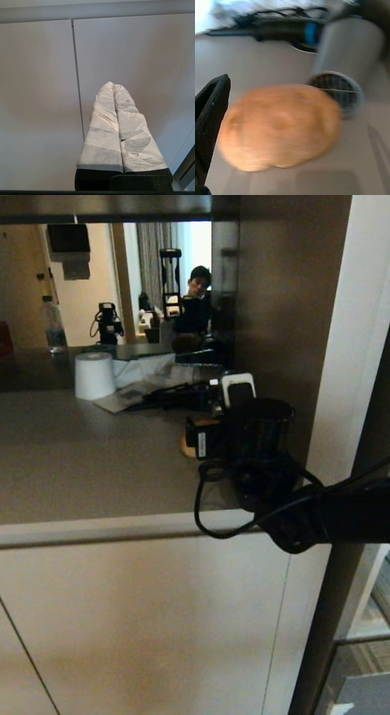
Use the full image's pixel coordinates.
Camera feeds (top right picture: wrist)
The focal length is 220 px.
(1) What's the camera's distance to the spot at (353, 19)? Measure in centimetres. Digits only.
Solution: 25.2
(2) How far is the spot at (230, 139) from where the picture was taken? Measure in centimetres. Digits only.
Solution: 15.6
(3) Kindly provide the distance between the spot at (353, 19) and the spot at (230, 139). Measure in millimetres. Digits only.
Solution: 190
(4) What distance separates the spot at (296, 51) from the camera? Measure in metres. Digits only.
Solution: 0.359
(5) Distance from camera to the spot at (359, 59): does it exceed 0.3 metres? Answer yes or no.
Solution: no
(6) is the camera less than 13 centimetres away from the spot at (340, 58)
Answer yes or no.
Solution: no
